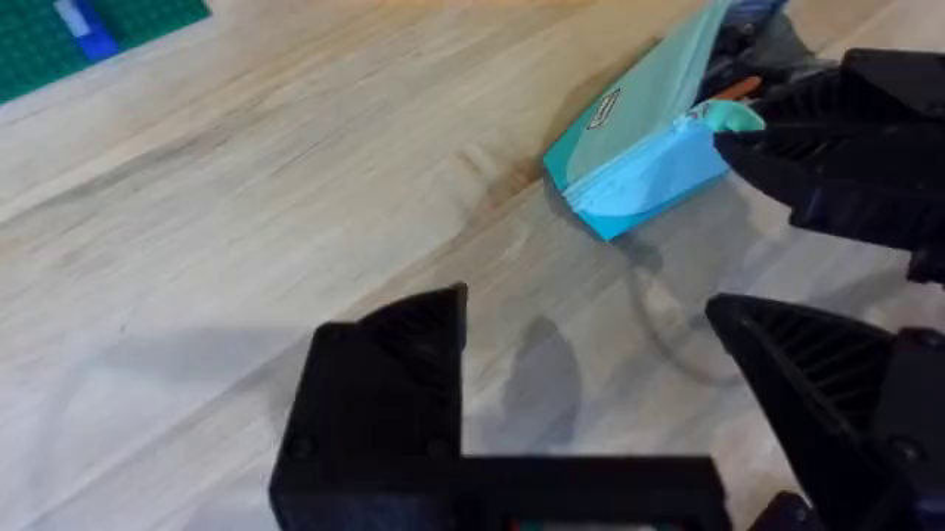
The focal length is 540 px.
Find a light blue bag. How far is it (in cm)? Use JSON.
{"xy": [635, 157], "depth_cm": 31.7}
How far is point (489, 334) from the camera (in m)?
0.346
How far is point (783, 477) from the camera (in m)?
0.393
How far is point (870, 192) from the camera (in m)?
0.227
